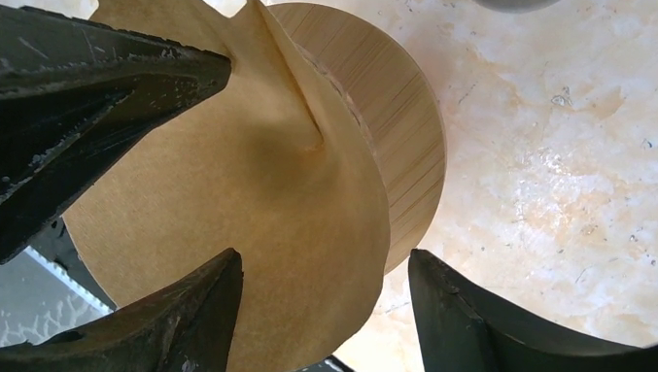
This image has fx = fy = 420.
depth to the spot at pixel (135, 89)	3.6 in
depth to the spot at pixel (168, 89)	4.1 in
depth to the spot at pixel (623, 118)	9.9 in
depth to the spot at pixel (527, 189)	11.0 in
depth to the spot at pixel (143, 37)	3.7 in
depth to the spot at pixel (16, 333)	19.1 in
